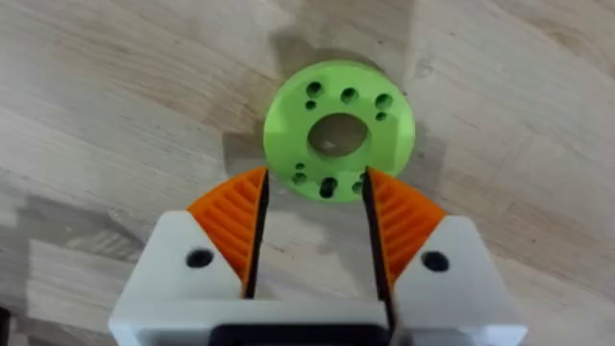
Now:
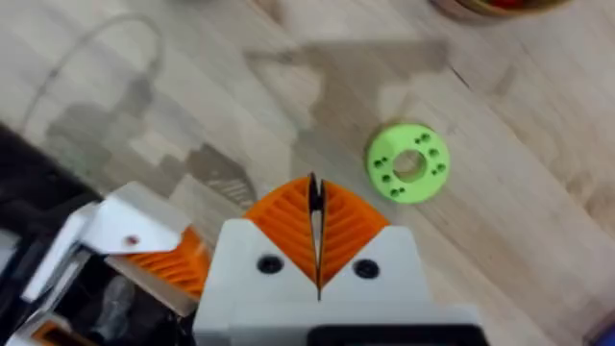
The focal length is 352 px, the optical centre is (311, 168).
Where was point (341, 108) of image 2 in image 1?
[209, 82]
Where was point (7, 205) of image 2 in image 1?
out of view
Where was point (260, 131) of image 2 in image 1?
[99, 155]
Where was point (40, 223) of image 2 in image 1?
out of view
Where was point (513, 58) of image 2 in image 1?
out of view
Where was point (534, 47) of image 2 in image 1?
out of view
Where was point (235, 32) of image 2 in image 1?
out of view
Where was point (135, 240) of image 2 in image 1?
out of view
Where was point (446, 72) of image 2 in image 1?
out of view
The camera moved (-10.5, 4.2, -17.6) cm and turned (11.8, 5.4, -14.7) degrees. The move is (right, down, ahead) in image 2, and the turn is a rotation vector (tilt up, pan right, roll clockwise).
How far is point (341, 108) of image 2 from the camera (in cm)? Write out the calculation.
In image 1: (209, 82)
Lens distortion: small
Corrected for the turn = (209, 82) rotated by (-11.8, -5.4, 14.7) degrees = (193, 127)
Disparity in x = 193 - 341 = -148 px
Pixels from centre = 193 - 311 = -118 px
Depth = (focal length * move right - pixels from centre * move ahead) / disparity = (352 * (-10.5) - (-118) * (-17.6)) / (-148) = (-3696 - 2076.8) / (-148) = -5772.8 / (-148) = 39.0 cm
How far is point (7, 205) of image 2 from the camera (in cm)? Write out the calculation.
In image 1: out of view, so can't triangulate
Estimated depth ~ 23.8 cm
